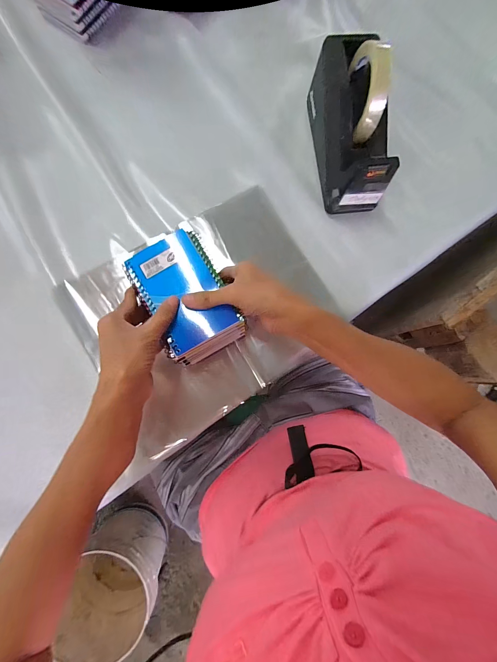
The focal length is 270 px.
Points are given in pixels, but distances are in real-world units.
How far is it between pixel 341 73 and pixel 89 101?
14.41 inches

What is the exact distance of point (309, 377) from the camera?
0.508m

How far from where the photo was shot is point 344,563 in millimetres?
189

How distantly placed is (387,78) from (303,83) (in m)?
0.189

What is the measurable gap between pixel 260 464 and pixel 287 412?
114mm

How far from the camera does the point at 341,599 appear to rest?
0.170 m

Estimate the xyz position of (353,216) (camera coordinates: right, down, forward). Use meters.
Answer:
(0.162, -0.178, 0.423)

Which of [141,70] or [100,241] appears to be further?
[141,70]

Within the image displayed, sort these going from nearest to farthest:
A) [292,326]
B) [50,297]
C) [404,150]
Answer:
[292,326]
[50,297]
[404,150]

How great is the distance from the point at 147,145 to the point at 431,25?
1.932ft

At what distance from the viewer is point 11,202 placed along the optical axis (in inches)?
15.52

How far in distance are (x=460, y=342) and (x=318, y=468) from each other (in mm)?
314

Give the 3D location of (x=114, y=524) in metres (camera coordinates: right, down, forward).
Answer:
(-0.443, 0.642, 0.907)

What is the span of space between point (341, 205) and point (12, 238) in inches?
18.16

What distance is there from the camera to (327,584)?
183mm

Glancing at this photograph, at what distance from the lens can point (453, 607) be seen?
0.144 m

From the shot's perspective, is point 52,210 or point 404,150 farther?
point 404,150

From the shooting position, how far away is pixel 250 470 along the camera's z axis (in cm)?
41.9

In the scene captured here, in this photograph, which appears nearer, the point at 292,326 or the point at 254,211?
the point at 292,326

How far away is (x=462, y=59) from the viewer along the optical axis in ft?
1.541

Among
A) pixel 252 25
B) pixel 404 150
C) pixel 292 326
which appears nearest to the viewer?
pixel 292 326

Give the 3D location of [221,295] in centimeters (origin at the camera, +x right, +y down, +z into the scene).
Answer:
(-2.9, -3.7, 28.9)

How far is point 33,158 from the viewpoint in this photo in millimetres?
388
